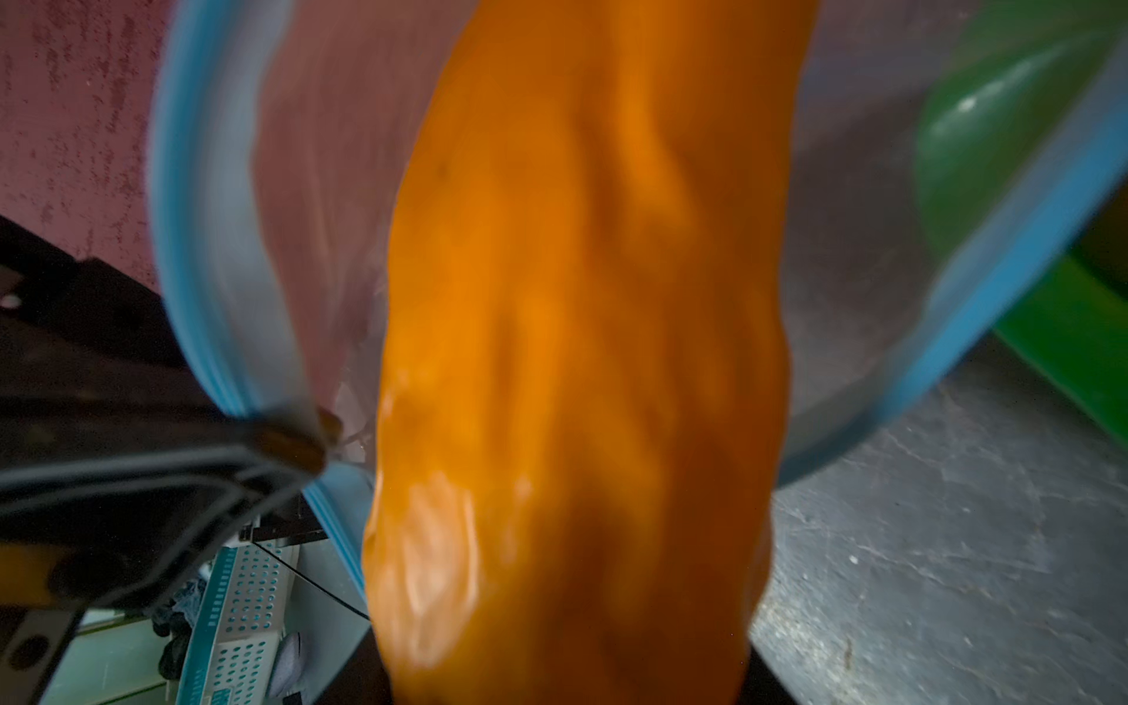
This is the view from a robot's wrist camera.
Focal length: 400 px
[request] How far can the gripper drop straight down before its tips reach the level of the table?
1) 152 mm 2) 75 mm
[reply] 1
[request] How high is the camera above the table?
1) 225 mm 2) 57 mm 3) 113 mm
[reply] 1
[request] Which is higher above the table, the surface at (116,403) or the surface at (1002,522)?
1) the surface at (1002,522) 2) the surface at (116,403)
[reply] 2
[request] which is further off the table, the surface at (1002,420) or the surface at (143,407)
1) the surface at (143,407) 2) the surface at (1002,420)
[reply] 1
